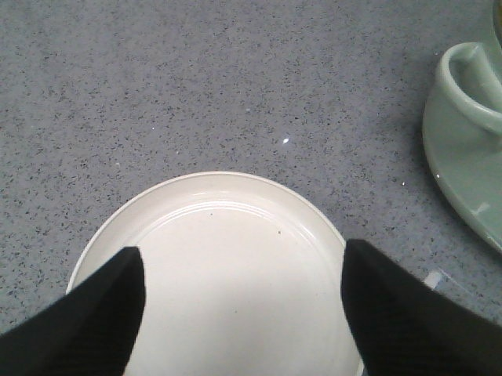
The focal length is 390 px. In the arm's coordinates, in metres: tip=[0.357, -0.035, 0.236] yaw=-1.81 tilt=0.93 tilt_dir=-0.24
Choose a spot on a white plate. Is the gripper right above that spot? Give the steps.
White plate: pixel (243, 258)
Going straight down, the gripper lands at: (235, 347)
Offset right in the picture ≈ 0.005 m
Offset up in the picture ≈ 0.062 m
Picture right, in the arm's axes = (cos(yaw), sin(yaw)) = (cos(-1.81), sin(-1.81)) = (-0.237, -0.972)
Picture up, in the arm's axes = (-sin(yaw), cos(yaw)) = (0.972, -0.237)
Move = offset right * picture right + offset up * picture up = 0.005 * (-0.237, -0.972) + 0.062 * (0.972, -0.237) = (0.059, -0.020) m
Goal = tip + move = (0.357, -0.035) + (0.059, -0.020) = (0.416, -0.055) m
Distance to move = sqrt(0.059^2 + (-0.020)^2) = 0.062 m
Lined up (within 0.02 m)? 0.062 >= 0.02, so no
